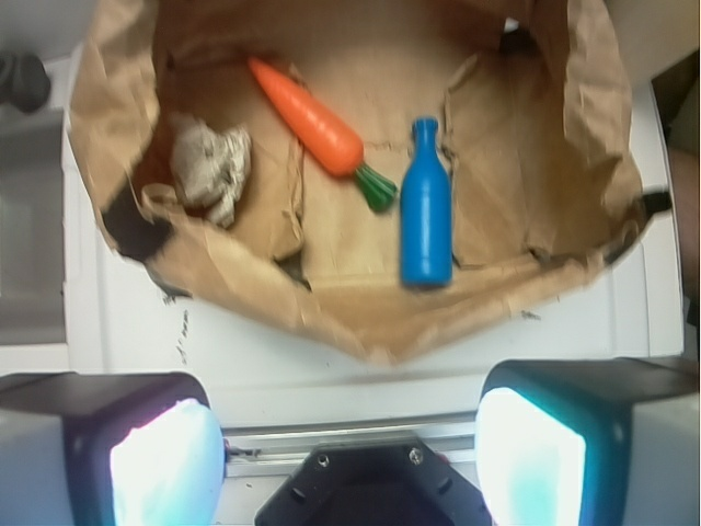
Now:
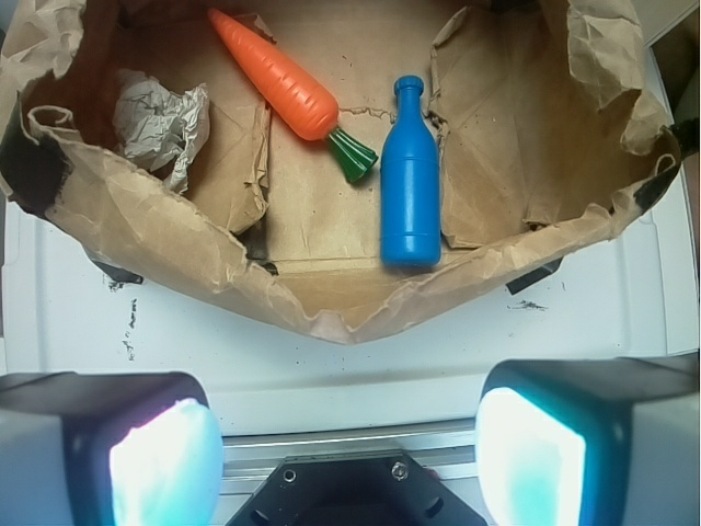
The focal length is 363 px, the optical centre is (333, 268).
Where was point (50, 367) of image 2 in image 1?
[113, 370]
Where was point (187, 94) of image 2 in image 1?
[232, 135]
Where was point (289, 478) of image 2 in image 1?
[322, 461]
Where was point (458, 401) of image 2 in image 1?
[466, 397]
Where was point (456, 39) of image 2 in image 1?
[467, 83]
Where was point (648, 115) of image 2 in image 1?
[626, 181]
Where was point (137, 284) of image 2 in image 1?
[187, 297]
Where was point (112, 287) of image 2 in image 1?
[165, 300]
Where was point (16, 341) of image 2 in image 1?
[80, 348]
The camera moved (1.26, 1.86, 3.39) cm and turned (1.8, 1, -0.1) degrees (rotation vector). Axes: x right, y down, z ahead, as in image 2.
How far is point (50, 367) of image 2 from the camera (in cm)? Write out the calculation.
In image 1: (113, 370)
Lens distortion: too large to triangulate
Depth by eye ≈ 20.6 cm
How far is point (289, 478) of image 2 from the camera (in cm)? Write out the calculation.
In image 1: (322, 461)
Lens distortion: small
Corrected for the turn = (322, 461) rotated by (-1.8, -1, 0.1) degrees = (315, 476)
Parallax in x = 315 − 289 = 26 px
Pixels from centre = 315 − 333 = -18 px
Depth = (focal length × move right − pixels from centre × move ahead) / parallax = (363 × 1.26 − (-18) × 3.39) / 26 = (457.38 − (-61.02)) / 26 = 518.4 / 26 = 19.9 cm
